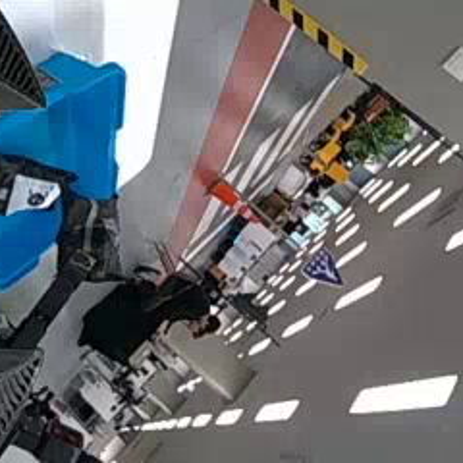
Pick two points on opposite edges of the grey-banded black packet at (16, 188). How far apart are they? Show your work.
Real size ≈ 6.9 cm
Edges: (12, 212), (22, 157)
Size in pixels = √((22 - 12)² + (212 - 157)²) = 56 px
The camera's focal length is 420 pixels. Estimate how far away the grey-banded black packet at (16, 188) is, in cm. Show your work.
Distance from the camera = focal length · real size / size in pixels = 420 · 6.9 / 56 = 51.8 cm
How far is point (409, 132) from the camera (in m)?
10.290
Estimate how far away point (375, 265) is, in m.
6.350
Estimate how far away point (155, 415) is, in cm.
870.3
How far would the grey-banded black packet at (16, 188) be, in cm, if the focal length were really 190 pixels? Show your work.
Distance from the camera = focal length · real size / size in pixels = 190 · 6.9 / 56 = 23.4 cm
